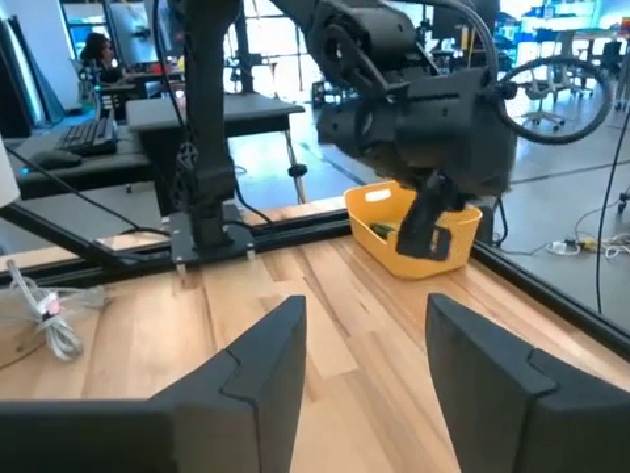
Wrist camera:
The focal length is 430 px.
range to pixel (613, 237) (centimetres)	243.3
pixel (595, 270) farther than pixel (51, 139) by (centimetres)	93.3
pixel (292, 329) z-depth (centimetres)	8.3
range to pixel (15, 358) (centimetres)	48.2
